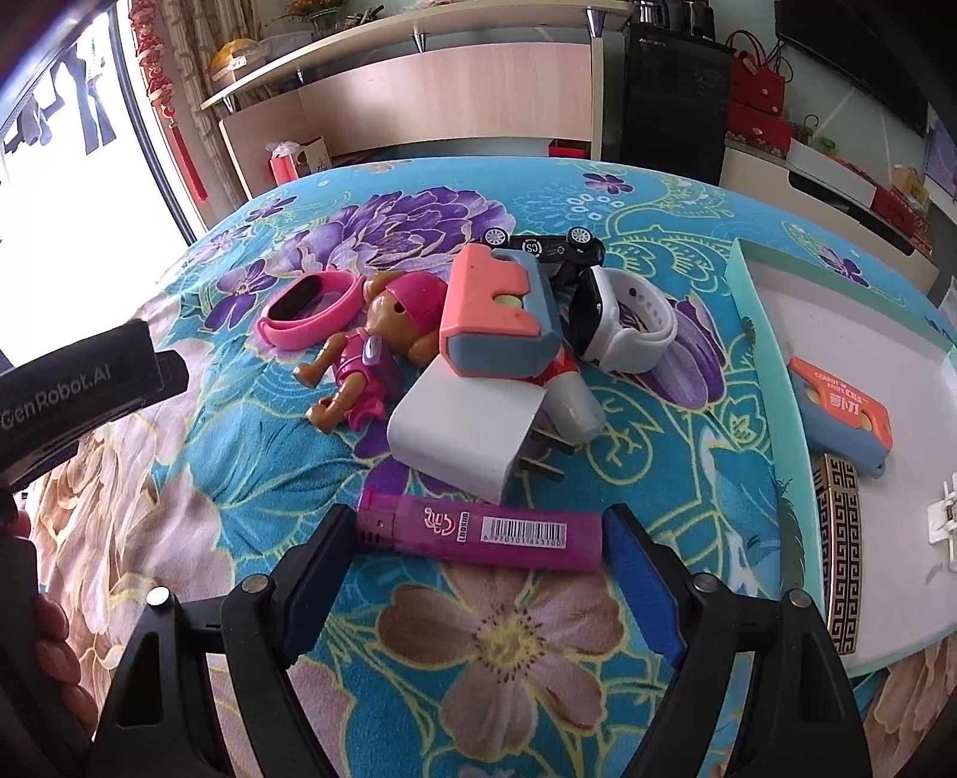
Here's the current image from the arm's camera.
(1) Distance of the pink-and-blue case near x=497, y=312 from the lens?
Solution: about 11.7 centimetres
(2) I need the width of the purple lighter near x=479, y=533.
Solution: about 1.9 centimetres
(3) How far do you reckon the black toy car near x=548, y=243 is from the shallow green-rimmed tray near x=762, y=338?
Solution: about 11.5 centimetres
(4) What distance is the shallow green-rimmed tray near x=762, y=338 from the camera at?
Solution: about 13.0 centimetres
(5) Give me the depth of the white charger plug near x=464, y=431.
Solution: about 11.2 centimetres
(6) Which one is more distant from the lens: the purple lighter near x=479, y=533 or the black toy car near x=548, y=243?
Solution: the black toy car
